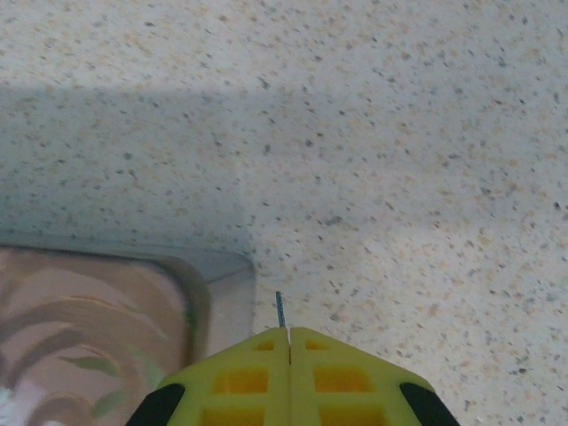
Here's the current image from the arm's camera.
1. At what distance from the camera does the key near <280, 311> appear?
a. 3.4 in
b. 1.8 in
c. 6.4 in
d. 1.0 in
c
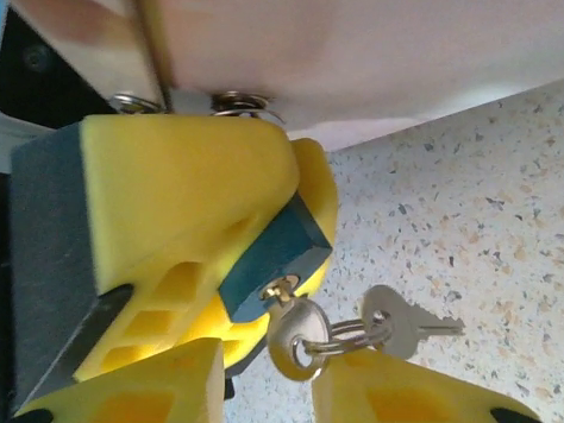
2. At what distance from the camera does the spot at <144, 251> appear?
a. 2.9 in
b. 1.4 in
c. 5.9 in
a
